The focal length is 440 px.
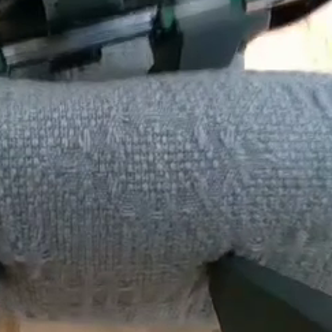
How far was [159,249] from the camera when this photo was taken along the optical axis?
98mm

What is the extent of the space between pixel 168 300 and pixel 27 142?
0.172ft

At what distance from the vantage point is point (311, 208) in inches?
3.99

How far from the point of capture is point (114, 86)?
10.5 cm

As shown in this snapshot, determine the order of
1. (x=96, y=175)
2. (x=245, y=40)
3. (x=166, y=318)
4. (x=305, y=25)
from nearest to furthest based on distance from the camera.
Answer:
(x=96, y=175)
(x=166, y=318)
(x=245, y=40)
(x=305, y=25)

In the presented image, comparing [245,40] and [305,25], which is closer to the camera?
[245,40]

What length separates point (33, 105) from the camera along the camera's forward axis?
3.74 inches

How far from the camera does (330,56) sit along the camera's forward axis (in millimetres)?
253

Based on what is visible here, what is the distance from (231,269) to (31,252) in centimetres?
4.3

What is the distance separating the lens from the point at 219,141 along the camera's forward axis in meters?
0.10

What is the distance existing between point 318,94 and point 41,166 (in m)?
0.06

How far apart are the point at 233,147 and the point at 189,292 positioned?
0.122 feet

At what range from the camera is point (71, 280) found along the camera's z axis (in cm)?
10.0

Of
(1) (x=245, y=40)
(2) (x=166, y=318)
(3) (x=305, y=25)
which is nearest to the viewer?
(2) (x=166, y=318)

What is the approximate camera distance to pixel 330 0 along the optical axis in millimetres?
172

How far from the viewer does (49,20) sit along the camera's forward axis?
0.14 meters

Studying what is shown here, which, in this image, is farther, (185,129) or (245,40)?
(245,40)

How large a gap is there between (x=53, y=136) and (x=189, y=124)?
2.9 centimetres

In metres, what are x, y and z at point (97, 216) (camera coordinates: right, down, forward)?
(-0.014, 0.011, 0.093)

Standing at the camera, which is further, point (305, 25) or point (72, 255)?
point (305, 25)

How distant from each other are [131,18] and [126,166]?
7.4 cm

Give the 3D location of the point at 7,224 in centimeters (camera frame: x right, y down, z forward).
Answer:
(-3.3, 1.2, 8.9)

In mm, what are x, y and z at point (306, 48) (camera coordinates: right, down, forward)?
(70, -60, 254)
